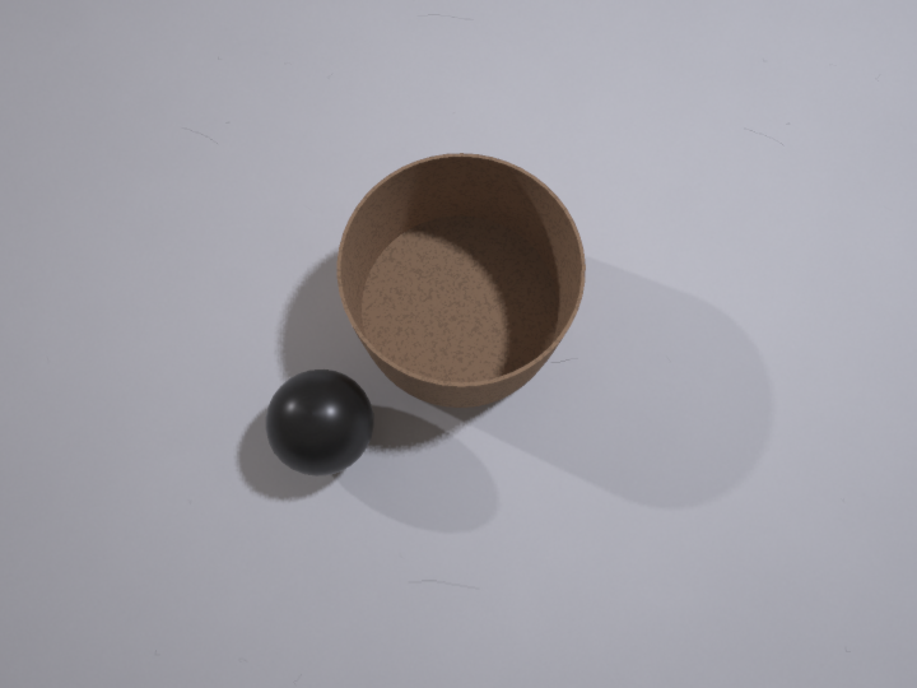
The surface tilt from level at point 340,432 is 38°.
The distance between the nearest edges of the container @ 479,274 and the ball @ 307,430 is 0.4 inches.
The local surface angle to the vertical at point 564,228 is 1°.
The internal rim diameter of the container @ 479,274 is 3.3 inches.
